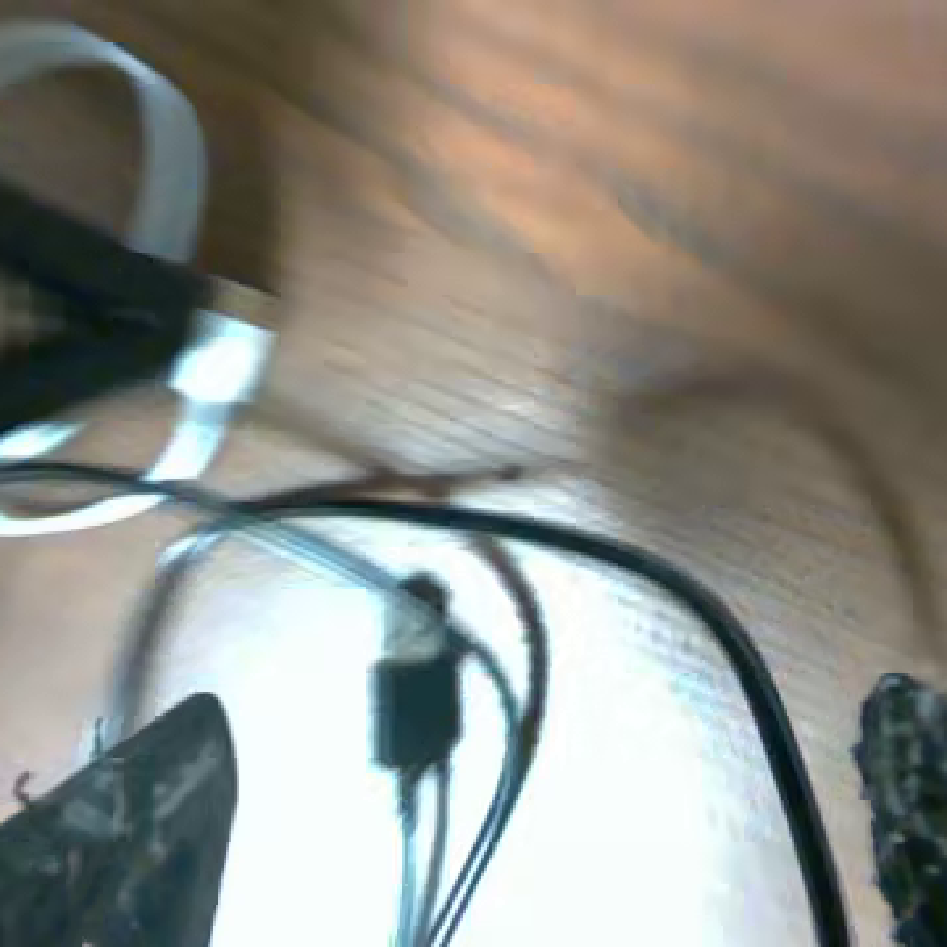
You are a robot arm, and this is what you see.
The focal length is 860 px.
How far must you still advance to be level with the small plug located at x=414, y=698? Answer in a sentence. It's 6.8 centimeters.
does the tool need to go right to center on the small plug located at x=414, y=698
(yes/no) No
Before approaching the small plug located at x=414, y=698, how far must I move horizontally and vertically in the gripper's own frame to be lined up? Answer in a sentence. Go 2.3 centimeters to the left and 4.5 centimeters down.
